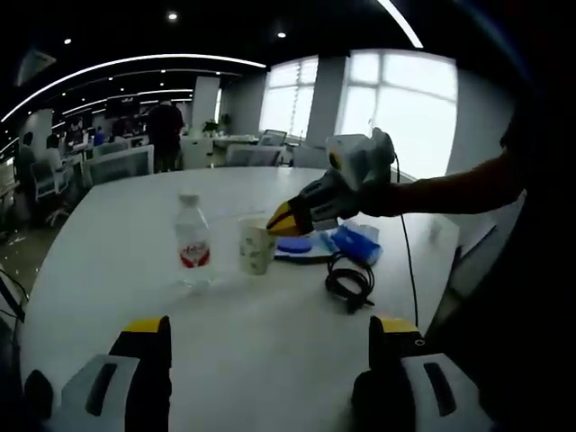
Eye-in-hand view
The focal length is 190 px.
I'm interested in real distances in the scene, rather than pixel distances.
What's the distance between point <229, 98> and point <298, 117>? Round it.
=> 336 cm
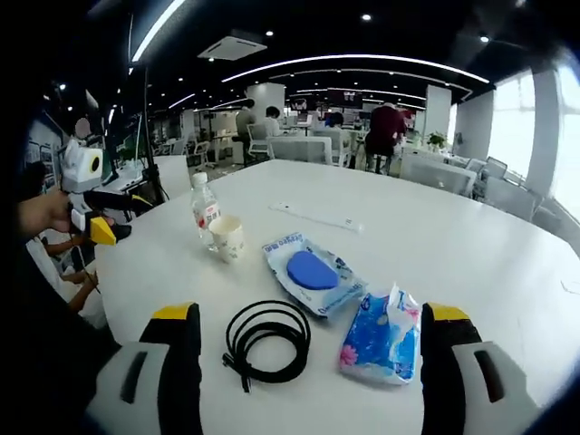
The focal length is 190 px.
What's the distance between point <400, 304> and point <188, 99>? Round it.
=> 659 cm
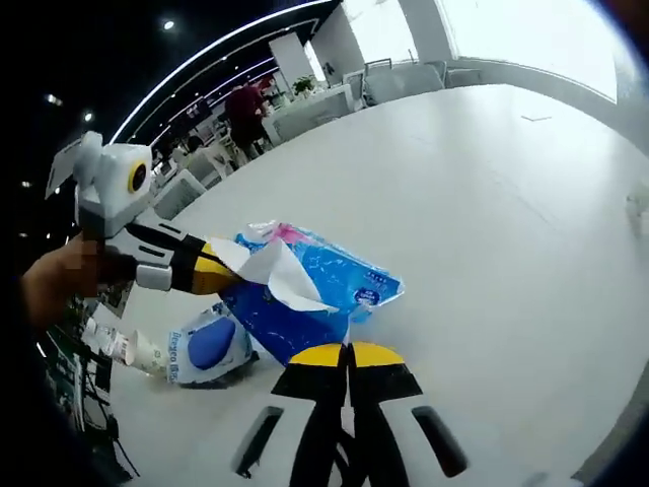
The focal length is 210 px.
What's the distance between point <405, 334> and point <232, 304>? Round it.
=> 17 cm
